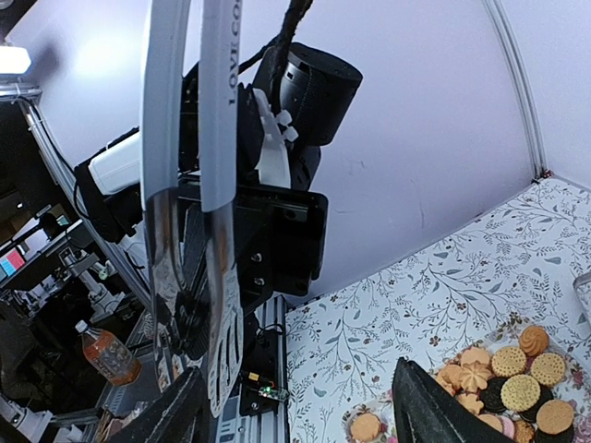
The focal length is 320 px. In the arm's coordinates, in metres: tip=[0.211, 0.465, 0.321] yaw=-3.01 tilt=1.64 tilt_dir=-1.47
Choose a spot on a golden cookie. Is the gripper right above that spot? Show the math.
Golden cookie: pixel (520, 391)
Spot straight below the gripper: below the image
Offset right in the image ≈ 0.138 m
Offset up in the image ≈ 0.101 m
Image right, in the arm's axes = (cos(yaw), sin(yaw)) = (cos(-3.01), sin(-3.01)) = (-0.991, -0.131)
Image up, in the arm's axes = (-sin(yaw), cos(yaw)) = (0.131, -0.991)
Move = offset right × image right + offset up × image up = 0.138 × (-0.991, -0.131) + 0.101 × (0.131, -0.991) = (-0.124, -0.118) m
Goal = tip + move = (0.211, 0.465) + (-0.124, -0.118) = (0.087, 0.347) m
Length of the move = √((-0.124)² + (-0.118)²) = 0.171 m
Lined up (within 0.02 m)? 0.171 ≥ 0.02, so no
